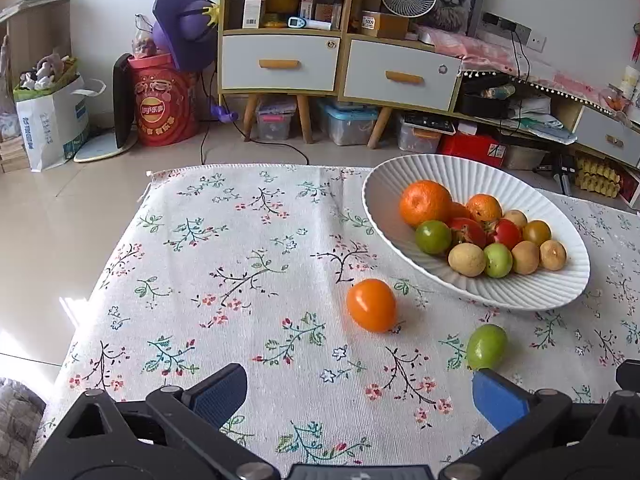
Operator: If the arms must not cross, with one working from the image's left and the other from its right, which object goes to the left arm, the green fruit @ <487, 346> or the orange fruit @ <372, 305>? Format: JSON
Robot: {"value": "the orange fruit"}
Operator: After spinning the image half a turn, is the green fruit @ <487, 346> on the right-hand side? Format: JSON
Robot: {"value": "no"}
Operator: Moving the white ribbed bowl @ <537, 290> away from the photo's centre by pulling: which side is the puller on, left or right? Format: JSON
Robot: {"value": "right"}
